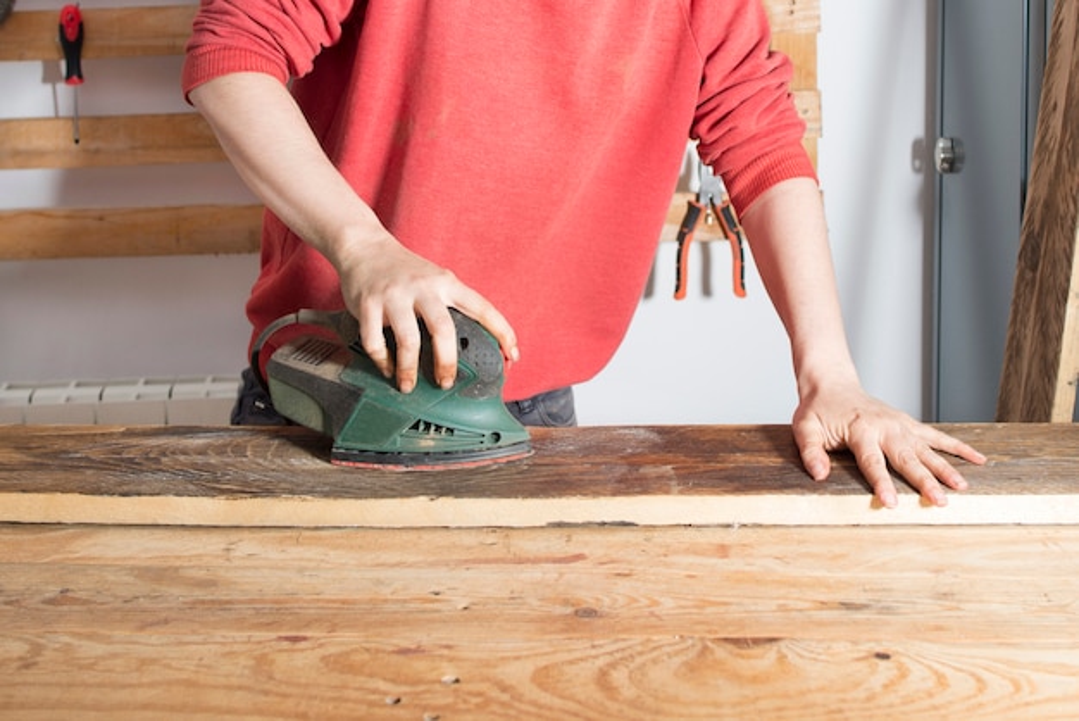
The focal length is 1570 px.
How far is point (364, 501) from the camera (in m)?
1.248
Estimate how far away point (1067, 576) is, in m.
1.143
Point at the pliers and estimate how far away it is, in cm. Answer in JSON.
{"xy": [711, 214], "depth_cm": 225.9}
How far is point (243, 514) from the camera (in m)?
1.255
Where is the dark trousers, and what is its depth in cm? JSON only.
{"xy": [521, 409], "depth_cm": 166.8}
